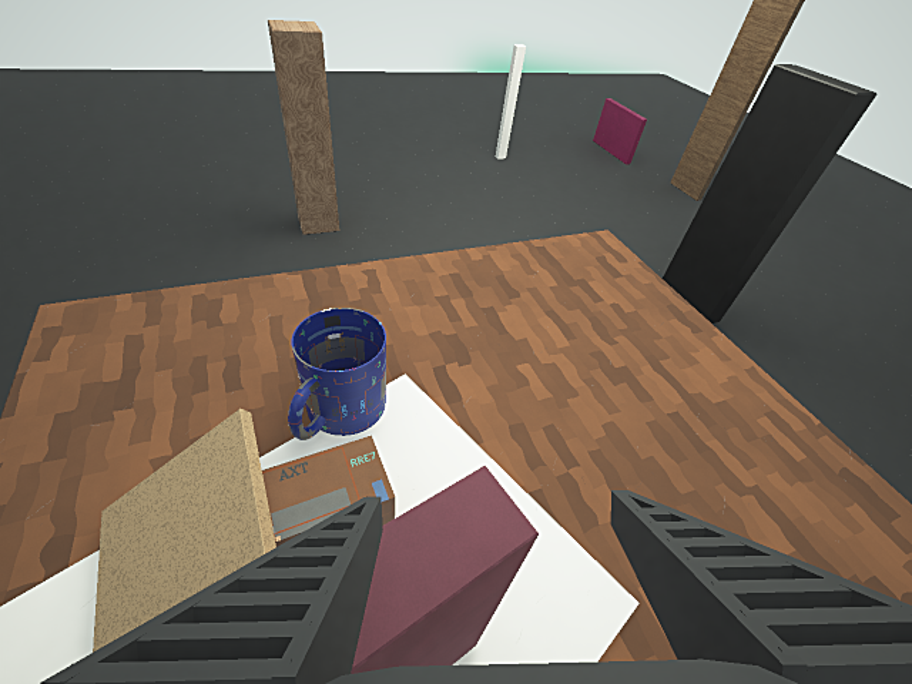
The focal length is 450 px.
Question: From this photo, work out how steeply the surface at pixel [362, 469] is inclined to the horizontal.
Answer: 0 degrees

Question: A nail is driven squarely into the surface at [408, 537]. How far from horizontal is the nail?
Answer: 90 degrees

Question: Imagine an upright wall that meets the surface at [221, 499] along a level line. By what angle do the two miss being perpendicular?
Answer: 33 degrees

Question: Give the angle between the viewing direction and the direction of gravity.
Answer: 46 degrees

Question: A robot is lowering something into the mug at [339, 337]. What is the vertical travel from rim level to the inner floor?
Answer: 8.1 centimetres

